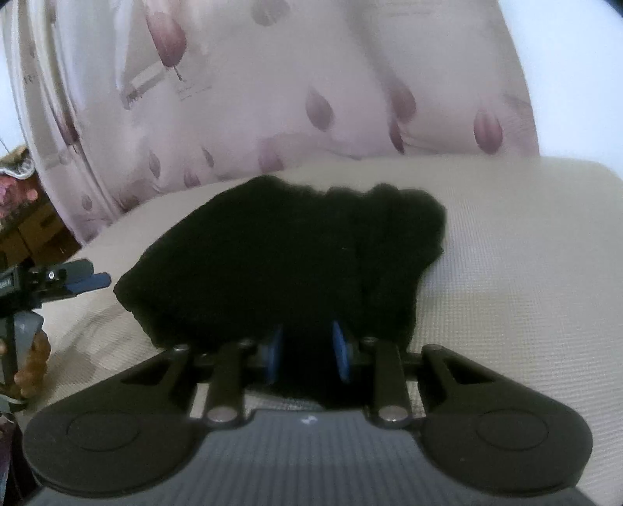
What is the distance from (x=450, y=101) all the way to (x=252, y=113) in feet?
1.26

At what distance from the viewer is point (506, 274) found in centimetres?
19.0

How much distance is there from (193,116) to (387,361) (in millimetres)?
673

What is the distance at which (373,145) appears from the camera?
49.9cm

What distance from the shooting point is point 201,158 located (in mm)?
661

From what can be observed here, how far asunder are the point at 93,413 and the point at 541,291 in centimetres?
25.0

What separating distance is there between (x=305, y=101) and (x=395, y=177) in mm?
244

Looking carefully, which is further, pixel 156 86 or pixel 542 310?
pixel 156 86

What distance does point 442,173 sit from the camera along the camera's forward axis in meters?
0.38

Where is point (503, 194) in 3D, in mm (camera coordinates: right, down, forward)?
(236, -80, 288)

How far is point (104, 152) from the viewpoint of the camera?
690 mm

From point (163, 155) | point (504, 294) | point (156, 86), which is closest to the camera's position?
point (504, 294)

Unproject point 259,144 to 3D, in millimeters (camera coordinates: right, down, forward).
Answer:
(-105, -250, 581)

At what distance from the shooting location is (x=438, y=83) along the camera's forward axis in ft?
1.18

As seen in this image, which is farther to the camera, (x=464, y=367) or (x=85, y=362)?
(x=85, y=362)

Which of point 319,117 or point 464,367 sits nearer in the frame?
point 464,367

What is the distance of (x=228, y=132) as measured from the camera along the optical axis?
1.898ft

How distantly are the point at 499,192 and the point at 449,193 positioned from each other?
0.07 metres

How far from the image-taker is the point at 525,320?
0.497 feet

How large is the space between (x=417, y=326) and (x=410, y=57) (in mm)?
403

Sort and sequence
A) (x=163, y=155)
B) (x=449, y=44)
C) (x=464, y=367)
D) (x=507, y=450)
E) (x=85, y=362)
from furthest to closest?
(x=163, y=155) > (x=449, y=44) > (x=85, y=362) > (x=464, y=367) > (x=507, y=450)

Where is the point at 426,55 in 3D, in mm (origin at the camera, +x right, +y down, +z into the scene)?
(180, -315, 337)

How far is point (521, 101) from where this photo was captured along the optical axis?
1.074 feet
